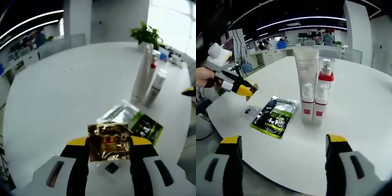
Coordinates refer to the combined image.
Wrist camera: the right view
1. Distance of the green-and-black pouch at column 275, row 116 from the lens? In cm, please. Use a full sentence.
The camera sees the green-and-black pouch at column 275, row 116 at a depth of 26.1 centimeters.
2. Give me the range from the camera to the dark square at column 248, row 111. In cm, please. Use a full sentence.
Along the camera's viewing axis, the dark square at column 248, row 111 is 29.2 centimeters out.
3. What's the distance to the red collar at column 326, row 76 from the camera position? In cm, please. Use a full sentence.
Seen from the camera, the red collar at column 326, row 76 lies at a depth of 18.2 centimeters.
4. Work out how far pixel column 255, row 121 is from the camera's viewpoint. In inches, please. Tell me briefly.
Pixel column 255, row 121 is at a depth of 9.9 inches.
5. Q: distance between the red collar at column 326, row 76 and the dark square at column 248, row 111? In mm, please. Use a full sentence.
Measured point to point, the red collar at column 326, row 76 and the dark square at column 248, row 111 are 287 millimeters apart.
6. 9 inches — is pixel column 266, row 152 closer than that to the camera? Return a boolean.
true
